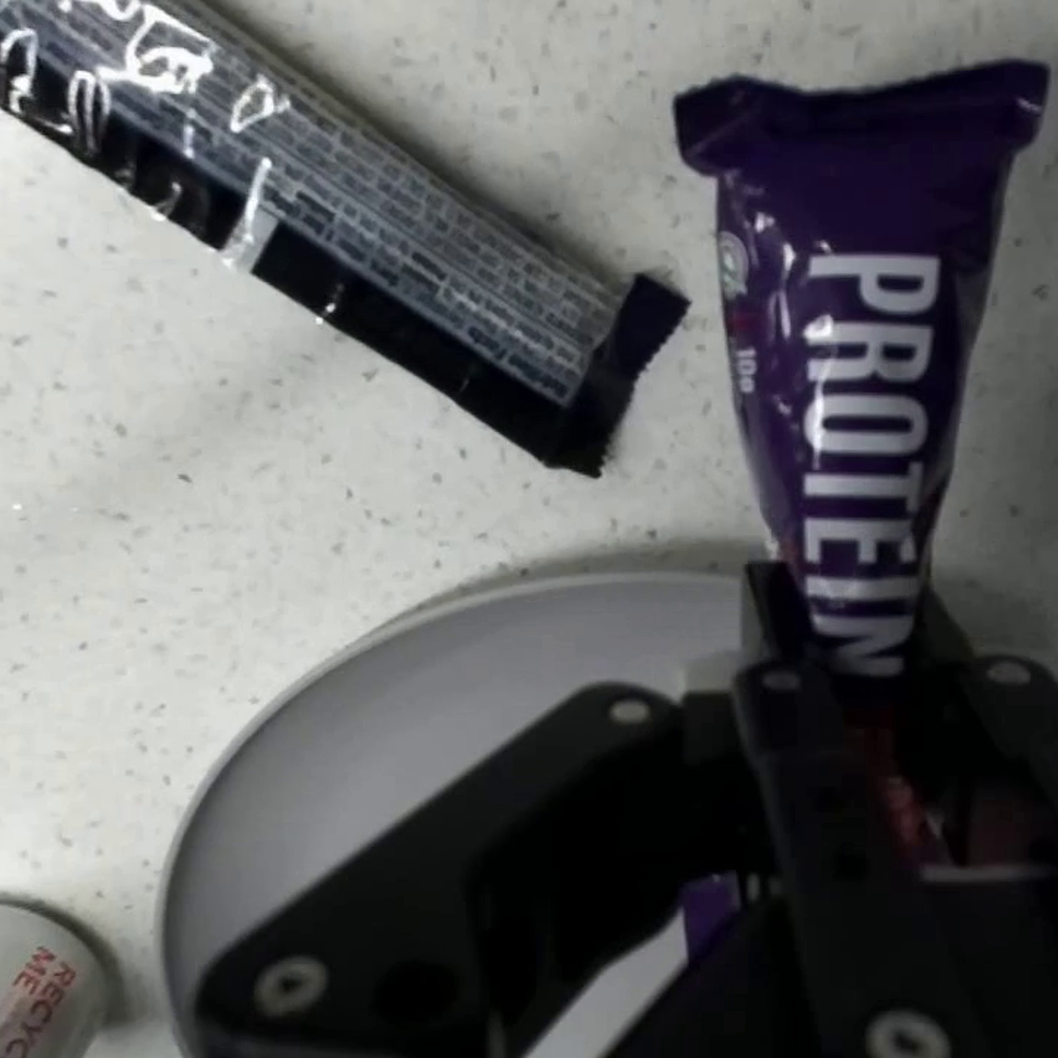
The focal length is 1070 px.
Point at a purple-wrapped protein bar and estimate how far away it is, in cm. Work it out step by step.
Location: (861, 174)
Edge pixels: (861, 92), (898, 672)
Size in pixels = sqrt((898 - 861)^2 + (672 - 92)^2) = 581 px
Physical size ≈ 7.3 cm
Distance from the camera = focal length * physical size / size in pixels = 1070 * 7.3 / 581 = 13.4 cm
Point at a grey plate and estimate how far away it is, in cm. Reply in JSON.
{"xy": [437, 688], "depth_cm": 26.4}
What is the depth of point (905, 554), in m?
0.138
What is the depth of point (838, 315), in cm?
12.7
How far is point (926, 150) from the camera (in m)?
0.123
